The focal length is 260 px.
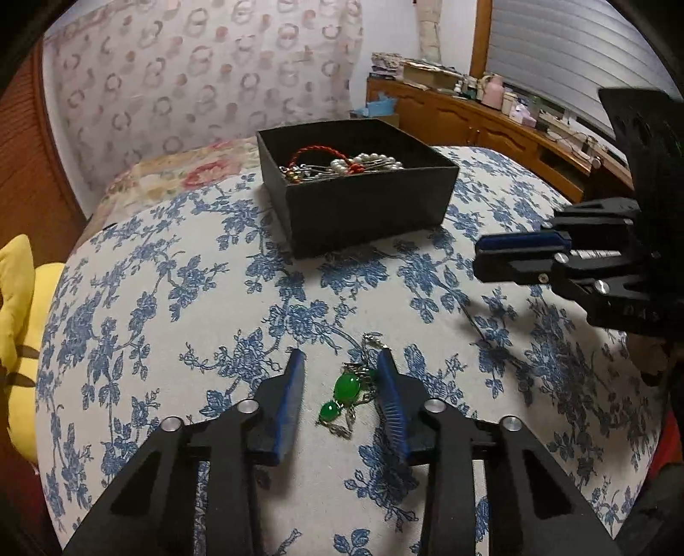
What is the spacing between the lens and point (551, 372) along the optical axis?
12.4cm

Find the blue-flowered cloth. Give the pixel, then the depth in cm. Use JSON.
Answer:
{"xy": [171, 299], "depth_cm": 15.1}

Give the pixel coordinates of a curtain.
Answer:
(193, 85)

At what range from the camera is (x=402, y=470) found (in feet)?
0.317

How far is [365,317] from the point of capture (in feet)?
0.489

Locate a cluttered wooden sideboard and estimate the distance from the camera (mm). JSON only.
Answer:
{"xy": [492, 119], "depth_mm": 1011}

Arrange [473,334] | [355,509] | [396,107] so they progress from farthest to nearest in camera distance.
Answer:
[396,107] > [473,334] > [355,509]

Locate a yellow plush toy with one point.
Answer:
(19, 342)

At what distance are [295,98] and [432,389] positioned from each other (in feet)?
7.033

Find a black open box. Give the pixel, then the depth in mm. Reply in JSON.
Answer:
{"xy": [368, 209], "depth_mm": 163}

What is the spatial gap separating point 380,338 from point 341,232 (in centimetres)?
7.4

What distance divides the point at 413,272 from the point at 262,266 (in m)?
0.101

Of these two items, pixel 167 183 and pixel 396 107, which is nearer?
pixel 167 183

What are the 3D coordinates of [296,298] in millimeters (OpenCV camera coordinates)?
(-27, 4, 156)

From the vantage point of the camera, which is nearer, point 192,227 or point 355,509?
point 355,509

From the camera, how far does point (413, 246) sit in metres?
0.188

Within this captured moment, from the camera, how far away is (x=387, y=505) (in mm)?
86

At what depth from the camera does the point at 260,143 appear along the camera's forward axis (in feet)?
0.590

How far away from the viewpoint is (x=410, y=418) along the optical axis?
73mm

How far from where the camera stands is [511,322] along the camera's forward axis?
0.148 metres

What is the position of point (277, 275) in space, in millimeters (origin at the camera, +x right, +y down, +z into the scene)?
(-42, -10, 167)

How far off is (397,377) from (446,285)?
0.310ft
